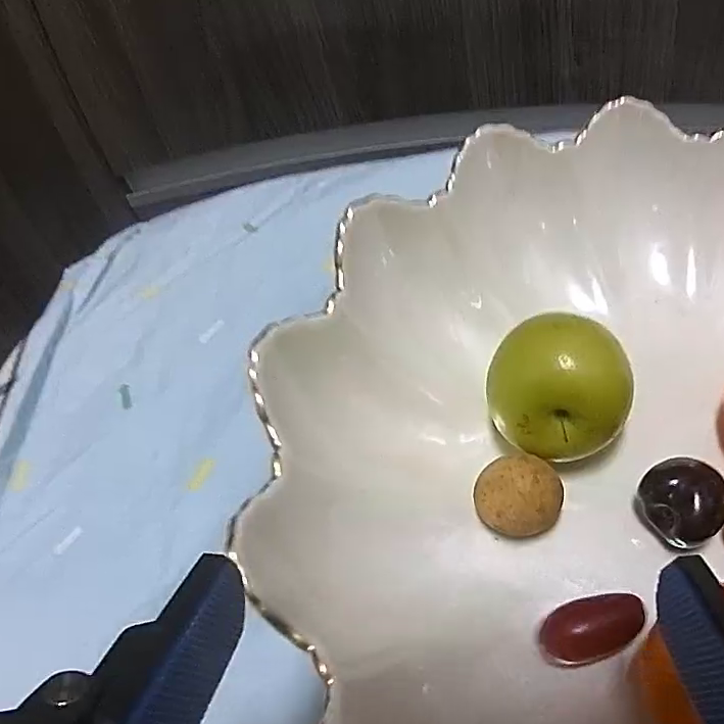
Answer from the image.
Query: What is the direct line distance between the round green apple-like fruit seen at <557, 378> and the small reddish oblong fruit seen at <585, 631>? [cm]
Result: 7.6
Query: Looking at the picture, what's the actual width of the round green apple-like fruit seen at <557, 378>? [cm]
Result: 4.7
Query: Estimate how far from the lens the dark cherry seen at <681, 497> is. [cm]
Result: 18.2
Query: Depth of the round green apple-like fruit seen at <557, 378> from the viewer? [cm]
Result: 18.8
